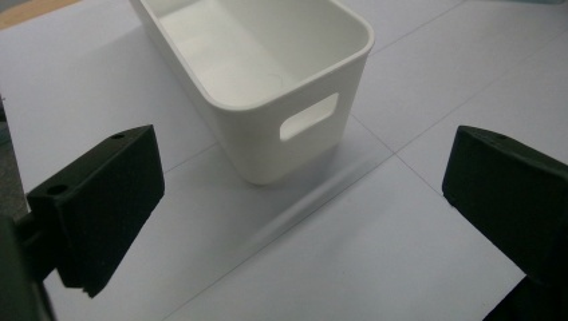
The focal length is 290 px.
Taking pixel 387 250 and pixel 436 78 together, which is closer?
pixel 387 250

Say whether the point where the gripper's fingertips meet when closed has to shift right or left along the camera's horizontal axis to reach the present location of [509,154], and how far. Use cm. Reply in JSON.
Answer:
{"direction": "right", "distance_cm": 4.2}

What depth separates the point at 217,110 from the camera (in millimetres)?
136

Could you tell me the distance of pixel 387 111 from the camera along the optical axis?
24.5cm

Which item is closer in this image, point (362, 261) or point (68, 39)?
point (362, 261)

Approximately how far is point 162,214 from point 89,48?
0.228 meters

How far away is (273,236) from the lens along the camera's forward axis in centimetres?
19.6

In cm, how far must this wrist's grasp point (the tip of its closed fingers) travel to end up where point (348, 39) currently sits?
10.1

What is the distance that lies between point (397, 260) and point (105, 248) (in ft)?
0.548

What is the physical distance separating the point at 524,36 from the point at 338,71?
0.260 metres

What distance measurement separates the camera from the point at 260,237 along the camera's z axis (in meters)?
0.196

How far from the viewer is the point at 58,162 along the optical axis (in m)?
0.237

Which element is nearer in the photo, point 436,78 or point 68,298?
point 68,298

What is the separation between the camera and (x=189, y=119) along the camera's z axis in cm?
25.3

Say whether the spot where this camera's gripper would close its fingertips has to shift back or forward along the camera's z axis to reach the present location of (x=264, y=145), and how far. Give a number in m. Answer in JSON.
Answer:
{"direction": "forward", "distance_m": 0.055}

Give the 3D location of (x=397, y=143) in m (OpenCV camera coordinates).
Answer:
(0.089, -0.013, 0.228)

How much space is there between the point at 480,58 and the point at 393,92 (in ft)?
0.319

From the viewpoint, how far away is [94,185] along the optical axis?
0.065 m

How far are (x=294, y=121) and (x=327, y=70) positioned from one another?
10.0cm

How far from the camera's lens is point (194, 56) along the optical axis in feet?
0.960

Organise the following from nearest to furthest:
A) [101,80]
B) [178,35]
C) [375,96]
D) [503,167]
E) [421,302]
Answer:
[503,167]
[421,302]
[375,96]
[101,80]
[178,35]

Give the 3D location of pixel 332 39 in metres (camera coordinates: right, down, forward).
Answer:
(0.032, -0.079, 0.188)

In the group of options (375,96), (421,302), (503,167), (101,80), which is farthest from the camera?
(101,80)

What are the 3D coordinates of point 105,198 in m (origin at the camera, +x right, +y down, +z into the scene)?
(-0.043, 0.009, 0.069)

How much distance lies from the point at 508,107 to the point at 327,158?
0.160m

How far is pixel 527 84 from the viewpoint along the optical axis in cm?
25.2

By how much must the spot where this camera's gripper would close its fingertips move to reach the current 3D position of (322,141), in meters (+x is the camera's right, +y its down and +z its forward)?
(0.022, -0.009, 0.095)
